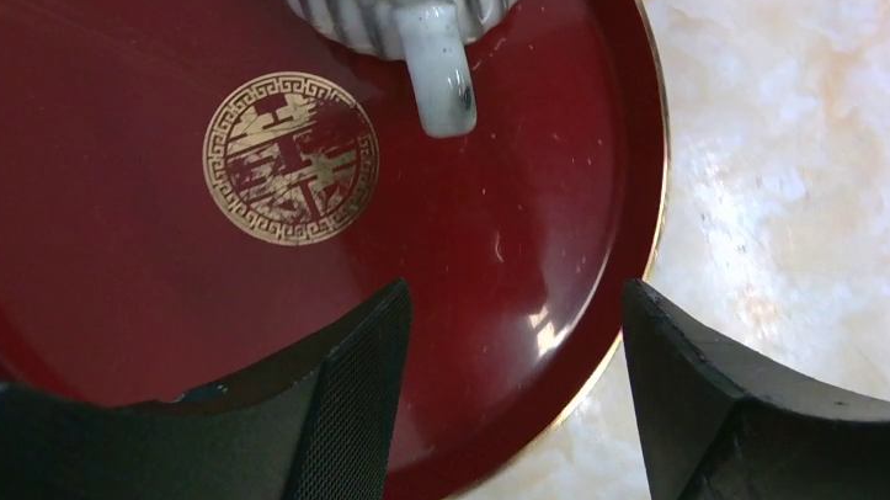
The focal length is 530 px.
Operator: is the dark red tray at pixel x=133, y=285 more right than the gripper fingers
(Y/N)
Robot: N
